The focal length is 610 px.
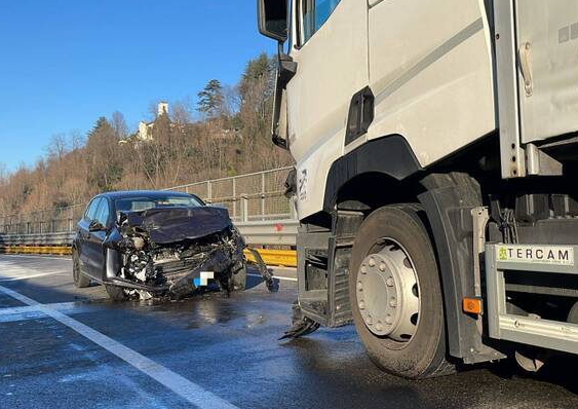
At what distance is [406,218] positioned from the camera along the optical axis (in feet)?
13.0

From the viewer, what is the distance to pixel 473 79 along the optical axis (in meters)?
3.24

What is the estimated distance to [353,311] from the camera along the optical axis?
14.6 feet

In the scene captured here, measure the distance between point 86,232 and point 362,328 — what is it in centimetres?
715

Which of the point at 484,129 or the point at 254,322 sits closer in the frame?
the point at 484,129

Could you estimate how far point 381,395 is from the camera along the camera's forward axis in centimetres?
384

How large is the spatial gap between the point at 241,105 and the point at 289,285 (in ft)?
141

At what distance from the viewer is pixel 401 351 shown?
4.00 m

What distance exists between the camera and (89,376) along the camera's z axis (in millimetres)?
4666

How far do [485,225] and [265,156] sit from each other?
36.7m

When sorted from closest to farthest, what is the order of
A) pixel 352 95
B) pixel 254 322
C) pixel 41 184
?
pixel 352 95, pixel 254 322, pixel 41 184

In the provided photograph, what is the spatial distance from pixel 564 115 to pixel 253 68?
5503 centimetres

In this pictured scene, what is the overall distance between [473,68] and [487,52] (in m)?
0.11

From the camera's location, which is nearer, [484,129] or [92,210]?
[484,129]

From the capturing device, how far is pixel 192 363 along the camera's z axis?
498 cm

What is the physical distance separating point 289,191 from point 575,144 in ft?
10.5

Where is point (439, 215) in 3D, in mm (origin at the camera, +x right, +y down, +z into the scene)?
(883, 63, 3547)

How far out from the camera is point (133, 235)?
8.56 metres

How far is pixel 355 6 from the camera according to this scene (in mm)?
4284

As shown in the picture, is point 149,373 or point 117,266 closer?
point 149,373

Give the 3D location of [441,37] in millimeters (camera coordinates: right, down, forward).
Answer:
(871, -950, 3447)

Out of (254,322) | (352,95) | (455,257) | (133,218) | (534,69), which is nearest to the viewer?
(534,69)

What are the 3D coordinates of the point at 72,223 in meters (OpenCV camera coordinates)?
(-10.89, 0.95, 30.45)
